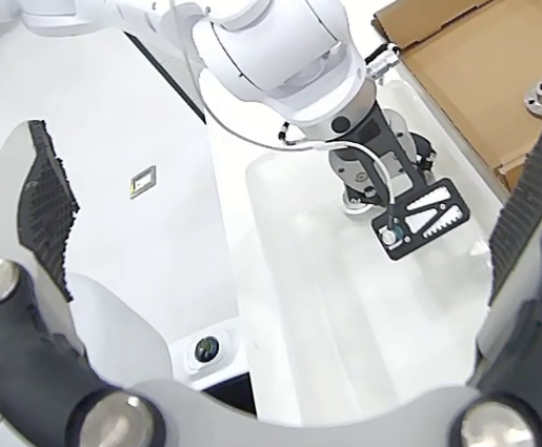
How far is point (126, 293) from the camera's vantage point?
1.636m

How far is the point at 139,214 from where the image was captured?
1.817 meters

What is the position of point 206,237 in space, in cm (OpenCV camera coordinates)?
(-20.8, 3.7, 158.8)

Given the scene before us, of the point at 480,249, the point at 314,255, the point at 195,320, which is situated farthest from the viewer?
the point at 195,320

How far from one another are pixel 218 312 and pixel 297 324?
905 mm

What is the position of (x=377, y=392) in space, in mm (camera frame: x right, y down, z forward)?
(85, 139, 460)

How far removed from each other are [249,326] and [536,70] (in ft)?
1.374

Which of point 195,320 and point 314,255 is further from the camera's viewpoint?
point 195,320

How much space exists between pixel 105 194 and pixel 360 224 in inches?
63.55

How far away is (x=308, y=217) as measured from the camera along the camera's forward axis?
23.52 inches

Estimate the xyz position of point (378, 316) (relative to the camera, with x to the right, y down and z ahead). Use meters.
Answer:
(0.094, 0.084, 0.495)

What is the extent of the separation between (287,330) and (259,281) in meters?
0.069

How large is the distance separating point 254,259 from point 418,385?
23.1 cm

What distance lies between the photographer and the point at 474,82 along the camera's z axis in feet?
1.866

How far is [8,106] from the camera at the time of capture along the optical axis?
3.035 meters

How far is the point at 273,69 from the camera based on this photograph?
0.343m

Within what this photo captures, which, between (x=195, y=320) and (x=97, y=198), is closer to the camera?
(x=195, y=320)

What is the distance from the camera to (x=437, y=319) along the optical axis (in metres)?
0.463

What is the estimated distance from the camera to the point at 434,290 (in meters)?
0.477

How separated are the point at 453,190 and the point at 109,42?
290.8 cm

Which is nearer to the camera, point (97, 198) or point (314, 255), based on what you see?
point (314, 255)

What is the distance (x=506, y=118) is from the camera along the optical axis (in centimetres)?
52.1

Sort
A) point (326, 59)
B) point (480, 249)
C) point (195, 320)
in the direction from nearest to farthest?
point (326, 59) → point (480, 249) → point (195, 320)
